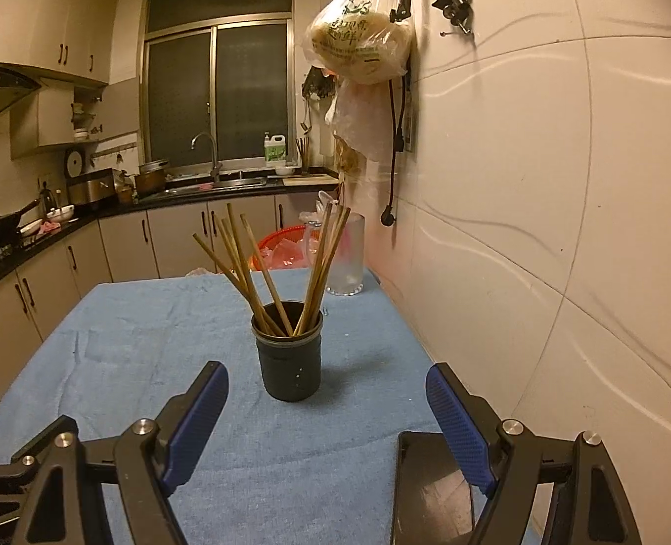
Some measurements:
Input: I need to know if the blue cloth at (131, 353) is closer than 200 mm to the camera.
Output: No
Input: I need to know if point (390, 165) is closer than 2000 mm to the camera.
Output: Yes
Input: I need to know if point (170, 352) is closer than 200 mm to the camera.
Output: No
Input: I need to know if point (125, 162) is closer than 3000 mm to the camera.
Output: Yes
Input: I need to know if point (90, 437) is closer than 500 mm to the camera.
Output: Yes
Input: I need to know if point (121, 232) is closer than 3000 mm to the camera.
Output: Yes
